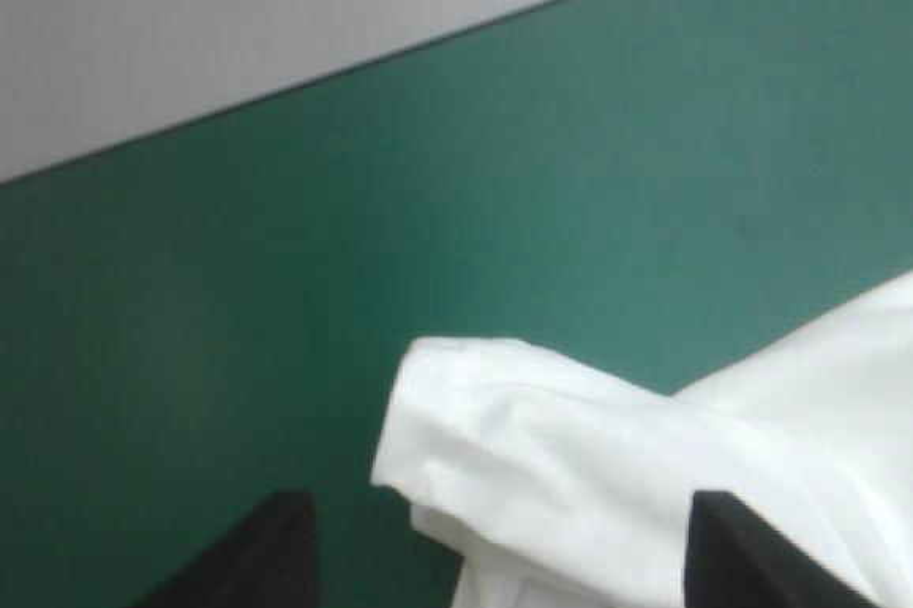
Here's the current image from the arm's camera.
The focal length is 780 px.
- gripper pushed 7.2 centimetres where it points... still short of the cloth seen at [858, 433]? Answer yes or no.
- yes
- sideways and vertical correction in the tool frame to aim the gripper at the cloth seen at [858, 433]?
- Move 11.4 centimetres right and 4.4 centimetres down.
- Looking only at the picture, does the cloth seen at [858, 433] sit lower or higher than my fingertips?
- In the picture, the cloth seen at [858, 433] appears higher than the fingertips.
